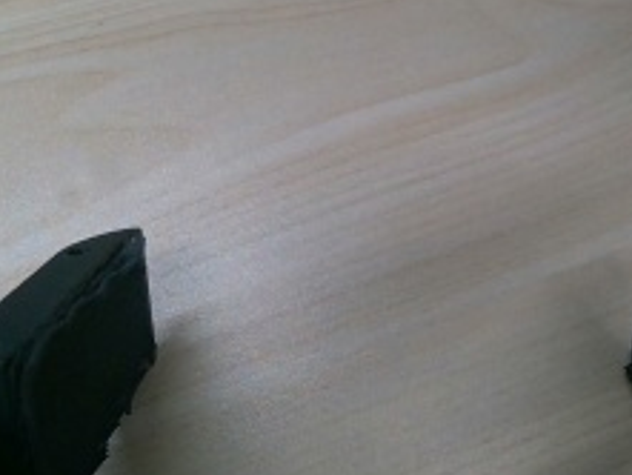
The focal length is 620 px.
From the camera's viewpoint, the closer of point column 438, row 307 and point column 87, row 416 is point column 87, row 416.
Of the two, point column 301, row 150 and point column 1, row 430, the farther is point column 301, row 150.
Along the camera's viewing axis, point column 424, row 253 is 11 centimetres out.
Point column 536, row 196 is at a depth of 12 centimetres.
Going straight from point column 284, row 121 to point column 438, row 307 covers 5 centimetres.
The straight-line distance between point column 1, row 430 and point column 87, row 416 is 1 centimetre.
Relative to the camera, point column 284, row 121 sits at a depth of 13 centimetres.
